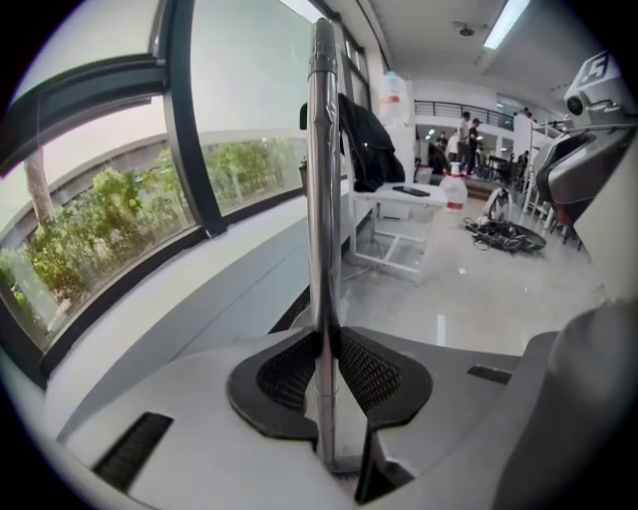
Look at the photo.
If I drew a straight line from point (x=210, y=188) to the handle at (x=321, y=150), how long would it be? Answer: 53.9 cm.
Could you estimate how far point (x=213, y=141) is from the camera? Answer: 45.1 cm.
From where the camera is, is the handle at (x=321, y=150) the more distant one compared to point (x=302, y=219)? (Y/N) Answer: N.
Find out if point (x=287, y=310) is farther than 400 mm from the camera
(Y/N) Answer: Y.
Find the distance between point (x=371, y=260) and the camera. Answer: 76.4 cm.
